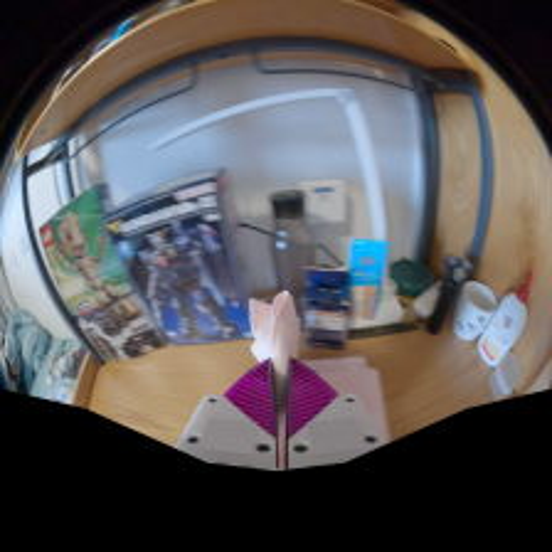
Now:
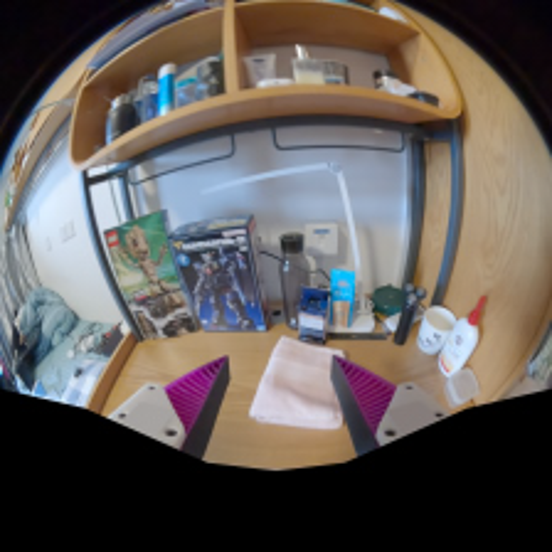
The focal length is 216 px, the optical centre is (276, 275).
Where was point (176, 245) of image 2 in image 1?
[112, 227]
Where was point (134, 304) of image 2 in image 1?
[83, 320]
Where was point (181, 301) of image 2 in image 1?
[136, 310]
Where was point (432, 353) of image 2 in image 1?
[471, 340]
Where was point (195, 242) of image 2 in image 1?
[138, 218]
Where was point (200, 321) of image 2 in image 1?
[166, 334]
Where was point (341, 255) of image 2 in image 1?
[348, 222]
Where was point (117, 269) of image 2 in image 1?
[56, 277]
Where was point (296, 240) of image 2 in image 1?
[295, 199]
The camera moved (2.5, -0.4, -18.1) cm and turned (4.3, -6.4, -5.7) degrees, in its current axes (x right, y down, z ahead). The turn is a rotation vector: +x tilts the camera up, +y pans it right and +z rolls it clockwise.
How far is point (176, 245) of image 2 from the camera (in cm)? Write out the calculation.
Same point in image 1: (112, 227)
Lens distortion: too large to triangulate
Depth by eye ~ 45.3 cm
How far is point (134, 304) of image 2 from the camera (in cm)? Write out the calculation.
Same point in image 1: (83, 320)
Lens distortion: too large to triangulate
Depth by eye ~ 53.1 cm
